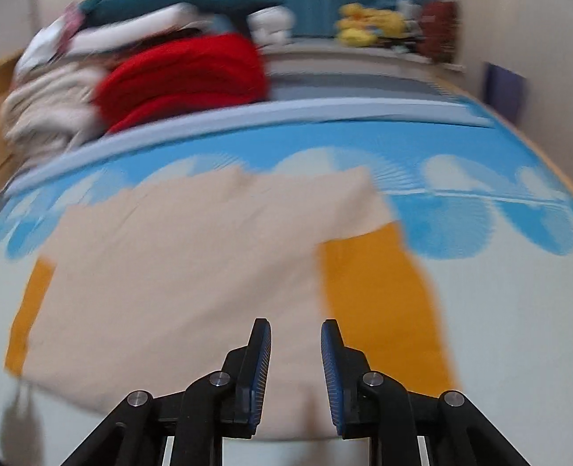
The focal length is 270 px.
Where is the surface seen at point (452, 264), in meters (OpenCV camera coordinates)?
(0.244, 0.042, 0.348)

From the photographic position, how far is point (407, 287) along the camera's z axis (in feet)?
0.984

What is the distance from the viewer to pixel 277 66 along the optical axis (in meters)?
1.105

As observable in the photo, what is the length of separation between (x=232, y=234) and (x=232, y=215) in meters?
0.030

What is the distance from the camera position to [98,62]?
0.641m

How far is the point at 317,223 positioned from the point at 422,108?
0.678 m

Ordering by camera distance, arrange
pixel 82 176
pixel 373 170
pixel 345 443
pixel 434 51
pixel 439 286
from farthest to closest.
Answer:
pixel 434 51 → pixel 82 176 → pixel 373 170 → pixel 439 286 → pixel 345 443

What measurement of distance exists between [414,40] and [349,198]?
1.261 metres

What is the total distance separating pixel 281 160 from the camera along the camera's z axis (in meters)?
0.556

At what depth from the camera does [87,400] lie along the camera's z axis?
0.203 m

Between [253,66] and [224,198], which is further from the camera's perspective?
[253,66]

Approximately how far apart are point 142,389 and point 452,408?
239 mm

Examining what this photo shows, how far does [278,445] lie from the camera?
8.13 inches

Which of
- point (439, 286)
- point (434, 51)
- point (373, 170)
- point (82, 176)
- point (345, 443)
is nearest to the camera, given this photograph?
point (345, 443)

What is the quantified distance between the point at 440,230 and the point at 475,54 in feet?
3.949

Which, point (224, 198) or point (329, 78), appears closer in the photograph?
point (224, 198)

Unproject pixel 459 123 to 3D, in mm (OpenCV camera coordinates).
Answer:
(556, -371, 709)

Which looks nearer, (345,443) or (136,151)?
(345,443)

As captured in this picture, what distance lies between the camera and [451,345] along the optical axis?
264mm

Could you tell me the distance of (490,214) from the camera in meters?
0.419

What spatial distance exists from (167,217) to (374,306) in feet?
0.896

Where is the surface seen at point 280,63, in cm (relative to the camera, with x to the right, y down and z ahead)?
(-3.4, -79.0, 109.3)

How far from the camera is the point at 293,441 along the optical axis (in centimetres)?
20.9
